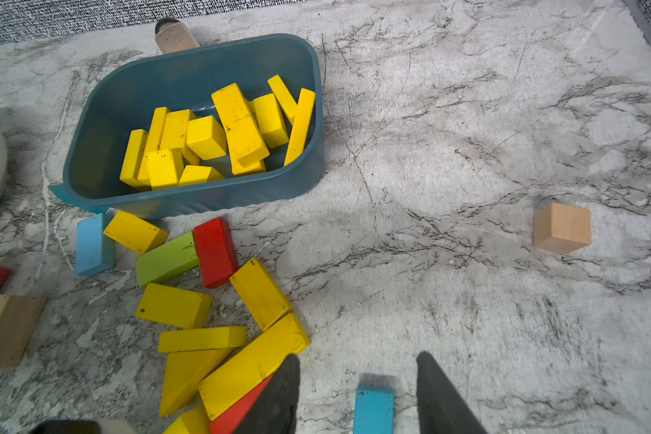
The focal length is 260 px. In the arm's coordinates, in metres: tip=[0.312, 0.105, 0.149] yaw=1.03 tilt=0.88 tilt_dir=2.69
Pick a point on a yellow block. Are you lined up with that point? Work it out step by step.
Yellow block: pixel (238, 376)
Spot straight below the gripper: (375, 356)
Gap right in the picture: about -0.112 m
Gap up in the picture: about -0.016 m
Picture right, in the arm's axes = (cos(yaw), sin(yaw)) = (cos(1.03), sin(1.03)) = (0.515, 0.857)
Picture up, in the arm's axes = (-sin(yaw), cos(yaw)) = (-0.857, 0.515)
Move = gap right * picture right + gap up * picture up = -0.112 * (0.515, 0.857) + (-0.016) * (-0.857, 0.515) = (-0.044, -0.104) m
Goal = tip + move = (0.312, 0.105) + (-0.044, -0.104) = (0.268, 0.001) m
Length of the move = sqrt((-0.044)^2 + (-0.104)^2) = 0.113 m
Lined up (within 0.02 m)? 0.113 >= 0.02, so no
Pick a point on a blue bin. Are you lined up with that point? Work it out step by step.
Blue bin: pixel (177, 80)
Spot straight below the gripper: (375, 356)
Gap right in the picture: about -0.227 m
Gap up in the picture: about 0.272 m
Picture right, in the arm's axes = (cos(yaw), sin(yaw)) = (cos(1.03), sin(1.03)) = (0.515, 0.857)
Picture up, in the arm's axes = (-sin(yaw), cos(yaw)) = (-0.857, 0.515)
Move = gap right * picture right + gap up * picture up = -0.227 * (0.515, 0.857) + 0.272 * (-0.857, 0.515) = (-0.350, -0.054) m
Goal = tip + move = (0.312, 0.105) + (-0.350, -0.054) = (-0.038, 0.051) m
Length of the move = sqrt((-0.350)^2 + (-0.054)^2) = 0.354 m
Lined up (within 0.02 m)? 0.354 >= 0.02, so no
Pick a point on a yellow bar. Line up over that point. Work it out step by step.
Yellow bar: pixel (307, 96)
Spot straight below the gripper: (375, 356)
Gap right in the picture: about -0.060 m
Gap up in the picture: about 0.214 m
Picture right, in the arm's axes = (cos(yaw), sin(yaw)) = (cos(1.03), sin(1.03)) = (0.515, 0.857)
Picture up, in the arm's axes = (-sin(yaw), cos(yaw)) = (-0.857, 0.515)
Move = gap right * picture right + gap up * picture up = -0.060 * (0.515, 0.857) + 0.214 * (-0.857, 0.515) = (-0.214, 0.059) m
Goal = tip + move = (0.312, 0.105) + (-0.214, 0.059) = (0.098, 0.164) m
Length of the move = sqrt((-0.214)^2 + 0.059^2) = 0.222 m
Already lined up (within 0.02 m)? 0.222 >= 0.02, so no
